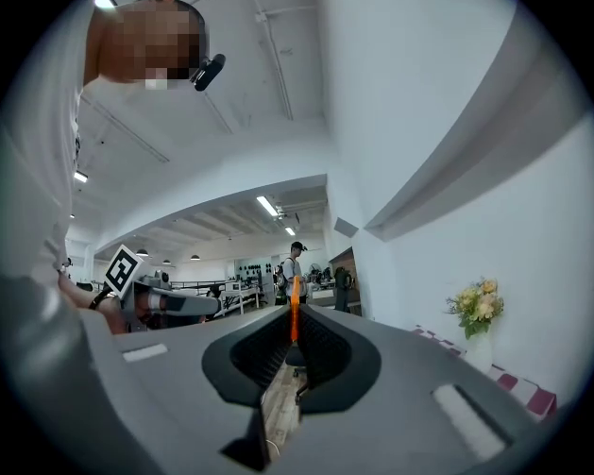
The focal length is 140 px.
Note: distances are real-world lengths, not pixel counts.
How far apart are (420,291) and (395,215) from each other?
50.9 centimetres

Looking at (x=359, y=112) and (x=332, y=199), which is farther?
(x=332, y=199)

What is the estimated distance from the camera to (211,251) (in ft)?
16.57

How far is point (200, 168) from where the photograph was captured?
5.792 ft

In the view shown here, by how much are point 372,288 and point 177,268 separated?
7012mm

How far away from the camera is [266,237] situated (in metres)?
5.01

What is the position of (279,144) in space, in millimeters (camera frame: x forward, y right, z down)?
(1594, -228, -1169)

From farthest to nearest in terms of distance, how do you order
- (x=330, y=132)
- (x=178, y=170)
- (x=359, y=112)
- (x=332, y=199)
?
(x=178, y=170)
(x=330, y=132)
(x=332, y=199)
(x=359, y=112)

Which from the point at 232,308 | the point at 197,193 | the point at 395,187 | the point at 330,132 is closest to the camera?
the point at 395,187

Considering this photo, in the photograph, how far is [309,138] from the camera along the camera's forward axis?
5.062 feet

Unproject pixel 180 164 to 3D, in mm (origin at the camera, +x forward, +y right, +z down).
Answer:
(1896, -1988, -1239)

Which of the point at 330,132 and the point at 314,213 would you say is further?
the point at 314,213

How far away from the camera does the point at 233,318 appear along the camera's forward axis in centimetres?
7.9

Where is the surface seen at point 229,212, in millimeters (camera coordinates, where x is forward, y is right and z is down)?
(4287, -2137, -782)

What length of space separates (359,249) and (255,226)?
437.0cm

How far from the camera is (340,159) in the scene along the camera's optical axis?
4.354 feet

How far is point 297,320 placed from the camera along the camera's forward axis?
10.3 centimetres

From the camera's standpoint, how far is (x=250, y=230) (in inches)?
200.06

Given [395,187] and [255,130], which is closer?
[395,187]

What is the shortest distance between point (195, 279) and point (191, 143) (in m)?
4.88

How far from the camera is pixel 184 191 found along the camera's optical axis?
174.2cm

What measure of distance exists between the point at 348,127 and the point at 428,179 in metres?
0.79

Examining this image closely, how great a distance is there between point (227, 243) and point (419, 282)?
5.54 metres
